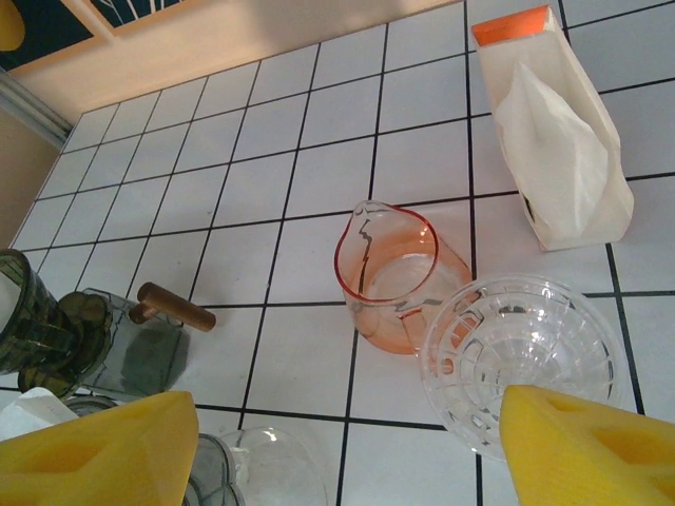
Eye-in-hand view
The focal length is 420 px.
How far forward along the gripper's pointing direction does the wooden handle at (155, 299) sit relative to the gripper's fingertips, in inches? About 9.1 in
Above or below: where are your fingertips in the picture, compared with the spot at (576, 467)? Above
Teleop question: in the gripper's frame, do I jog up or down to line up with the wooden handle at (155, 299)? Down
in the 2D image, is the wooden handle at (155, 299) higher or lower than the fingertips Higher
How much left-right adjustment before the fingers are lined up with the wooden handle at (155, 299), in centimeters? Left 15.8 cm
